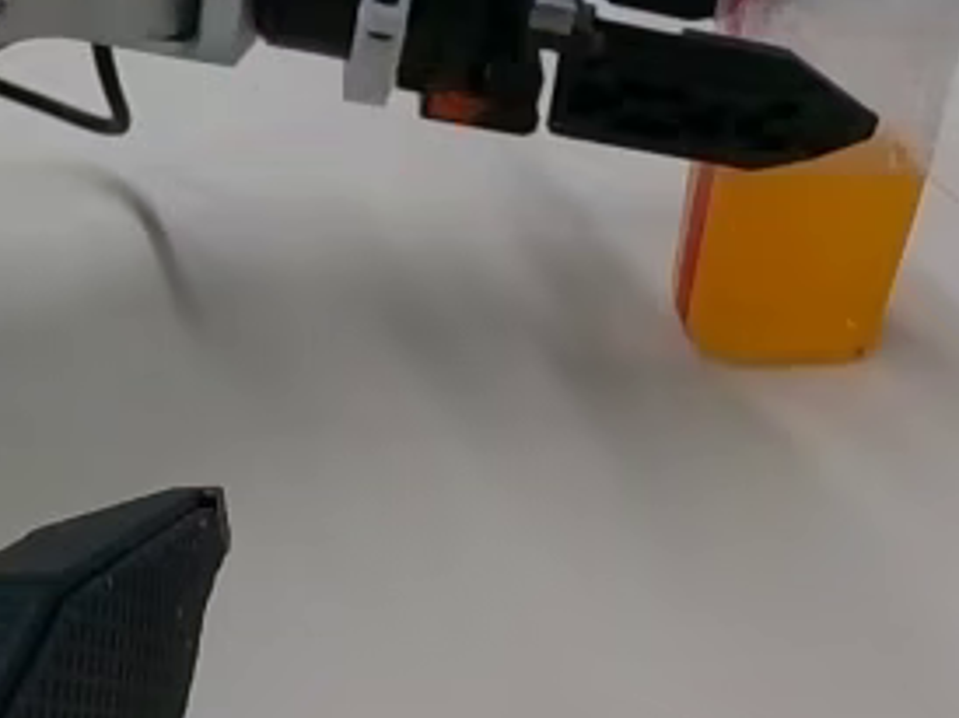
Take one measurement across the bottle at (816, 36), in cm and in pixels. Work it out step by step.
Real size: about 6.0 cm
Opposite edges: (725, 15), (949, 69)
Size in the image = sqrt((949 - 725)^2 + (69 - 15)^2) = 230 px
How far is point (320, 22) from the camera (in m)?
0.32
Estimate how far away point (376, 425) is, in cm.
33.3
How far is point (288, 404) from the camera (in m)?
0.34
